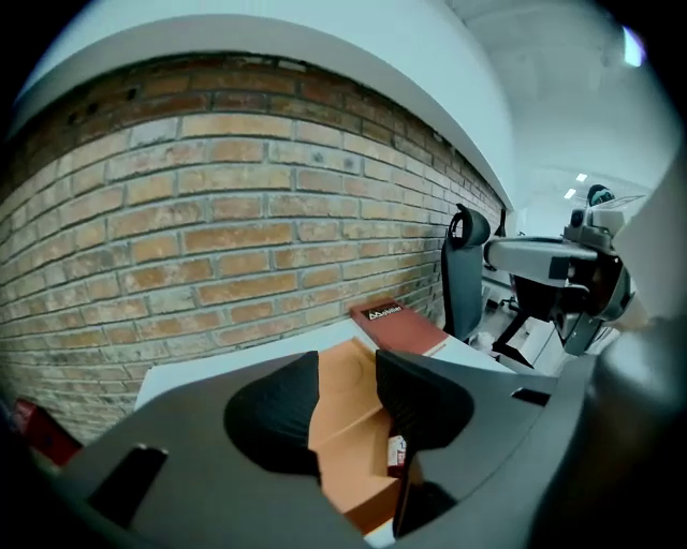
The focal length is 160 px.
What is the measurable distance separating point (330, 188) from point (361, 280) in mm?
278

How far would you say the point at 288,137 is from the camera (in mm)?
268

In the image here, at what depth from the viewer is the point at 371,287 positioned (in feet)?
1.750

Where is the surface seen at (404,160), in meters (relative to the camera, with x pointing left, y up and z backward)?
(-0.193, 0.368, -0.442)

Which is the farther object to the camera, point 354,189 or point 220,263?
point 354,189

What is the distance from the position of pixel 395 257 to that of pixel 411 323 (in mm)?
234

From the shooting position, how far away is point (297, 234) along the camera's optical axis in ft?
1.153

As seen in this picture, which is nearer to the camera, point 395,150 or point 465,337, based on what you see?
point 395,150

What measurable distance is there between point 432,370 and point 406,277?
600mm

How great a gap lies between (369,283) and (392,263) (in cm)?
11.3

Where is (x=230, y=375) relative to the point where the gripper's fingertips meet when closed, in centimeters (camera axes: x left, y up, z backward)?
(5.4, 1.2, 5.8)

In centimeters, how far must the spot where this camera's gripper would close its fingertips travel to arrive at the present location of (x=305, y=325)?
36.0

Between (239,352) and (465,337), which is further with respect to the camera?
(465,337)

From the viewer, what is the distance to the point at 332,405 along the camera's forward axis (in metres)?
0.198

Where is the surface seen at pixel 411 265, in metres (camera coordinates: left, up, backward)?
(-0.270, 0.035, -0.619)

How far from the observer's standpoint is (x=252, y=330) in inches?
14.08

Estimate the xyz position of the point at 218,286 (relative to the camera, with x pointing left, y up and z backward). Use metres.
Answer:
(0.263, -0.027, -0.289)

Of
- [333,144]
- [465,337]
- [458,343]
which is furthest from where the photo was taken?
[465,337]

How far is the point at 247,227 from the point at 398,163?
468 mm

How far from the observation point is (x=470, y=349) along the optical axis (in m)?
0.351

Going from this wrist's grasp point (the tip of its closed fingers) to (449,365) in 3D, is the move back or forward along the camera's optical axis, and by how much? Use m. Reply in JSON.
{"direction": "back", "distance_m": 0.048}

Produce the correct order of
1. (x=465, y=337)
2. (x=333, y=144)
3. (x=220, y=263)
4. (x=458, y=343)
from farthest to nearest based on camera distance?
(x=465, y=337), (x=458, y=343), (x=333, y=144), (x=220, y=263)

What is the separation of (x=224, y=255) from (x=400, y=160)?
55.2 centimetres

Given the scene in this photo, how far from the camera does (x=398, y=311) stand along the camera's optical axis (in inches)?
18.93

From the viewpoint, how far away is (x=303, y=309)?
41.8cm

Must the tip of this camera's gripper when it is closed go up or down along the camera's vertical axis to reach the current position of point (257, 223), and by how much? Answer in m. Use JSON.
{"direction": "up", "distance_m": 0.156}

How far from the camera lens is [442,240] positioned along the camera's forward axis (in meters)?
0.707
